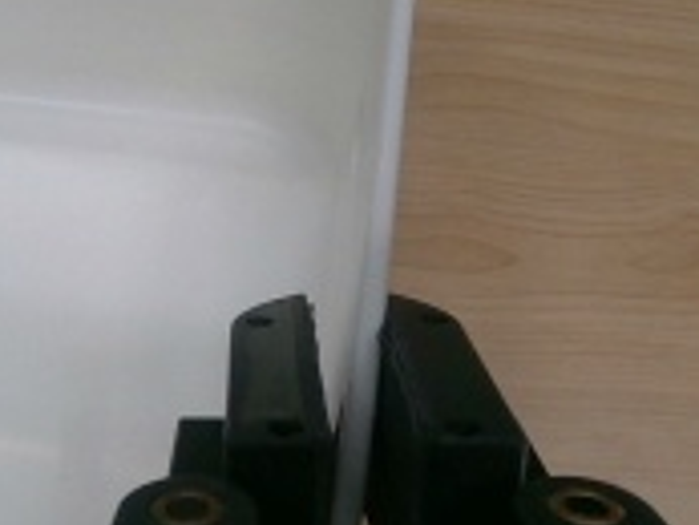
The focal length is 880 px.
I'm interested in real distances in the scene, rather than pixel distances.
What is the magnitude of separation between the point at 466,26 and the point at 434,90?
3.0 cm

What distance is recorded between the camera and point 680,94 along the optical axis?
0.261m

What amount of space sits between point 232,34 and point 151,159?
38 millimetres

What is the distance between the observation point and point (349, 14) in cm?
21.1

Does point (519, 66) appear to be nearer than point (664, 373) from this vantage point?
No

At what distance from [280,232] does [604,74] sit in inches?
4.27

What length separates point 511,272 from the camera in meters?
0.220

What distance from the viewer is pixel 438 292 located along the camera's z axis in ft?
0.703

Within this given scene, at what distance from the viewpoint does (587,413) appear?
0.199 meters

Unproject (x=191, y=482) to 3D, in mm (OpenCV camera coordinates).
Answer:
(-13, 19, 73)

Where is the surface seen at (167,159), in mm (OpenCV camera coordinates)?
(-48, -27, 229)

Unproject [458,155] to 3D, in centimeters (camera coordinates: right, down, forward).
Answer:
(2.8, -2.8, 24.1)

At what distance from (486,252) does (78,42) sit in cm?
11.7

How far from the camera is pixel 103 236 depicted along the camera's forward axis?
0.213 metres

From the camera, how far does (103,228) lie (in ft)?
0.706

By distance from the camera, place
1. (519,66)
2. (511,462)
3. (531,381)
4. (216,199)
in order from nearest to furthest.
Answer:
(511,462) < (531,381) < (216,199) < (519,66)

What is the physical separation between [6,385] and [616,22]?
204mm

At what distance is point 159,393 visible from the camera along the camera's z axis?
192mm

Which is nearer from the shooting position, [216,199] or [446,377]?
[446,377]

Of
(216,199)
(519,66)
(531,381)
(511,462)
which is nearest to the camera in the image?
(511,462)

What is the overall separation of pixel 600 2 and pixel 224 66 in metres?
0.124

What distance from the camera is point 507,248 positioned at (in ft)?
0.734

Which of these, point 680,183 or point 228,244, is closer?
point 228,244
